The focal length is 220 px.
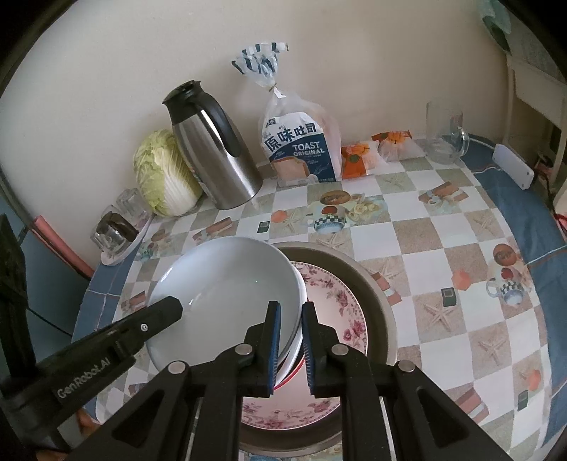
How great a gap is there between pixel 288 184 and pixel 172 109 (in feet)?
0.900

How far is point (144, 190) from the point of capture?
1.315 feet

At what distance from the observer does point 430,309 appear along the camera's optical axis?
0.700 feet

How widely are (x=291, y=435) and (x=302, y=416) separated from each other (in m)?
0.022

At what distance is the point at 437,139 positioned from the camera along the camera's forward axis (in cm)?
33.7

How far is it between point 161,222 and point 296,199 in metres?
0.381

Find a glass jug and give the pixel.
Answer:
[445, 133]

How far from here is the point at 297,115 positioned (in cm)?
30.7

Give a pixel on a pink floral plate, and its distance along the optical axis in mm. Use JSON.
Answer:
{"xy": [337, 312], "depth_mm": 217}

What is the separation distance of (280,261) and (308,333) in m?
0.059

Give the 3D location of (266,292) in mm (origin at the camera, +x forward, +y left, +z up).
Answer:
(150, 15, -30)

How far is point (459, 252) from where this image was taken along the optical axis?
0.236 metres

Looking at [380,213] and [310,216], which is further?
[310,216]

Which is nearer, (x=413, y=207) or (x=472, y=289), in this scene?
(x=472, y=289)

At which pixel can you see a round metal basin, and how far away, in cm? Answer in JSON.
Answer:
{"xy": [376, 294], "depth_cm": 19.5}

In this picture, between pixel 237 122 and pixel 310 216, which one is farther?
pixel 237 122

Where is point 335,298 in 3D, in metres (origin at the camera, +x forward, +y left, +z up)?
(0.222, -0.051, -0.051)

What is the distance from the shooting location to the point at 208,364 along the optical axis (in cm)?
7.2

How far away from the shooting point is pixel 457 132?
0.876 feet

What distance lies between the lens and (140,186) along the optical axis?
39.6cm
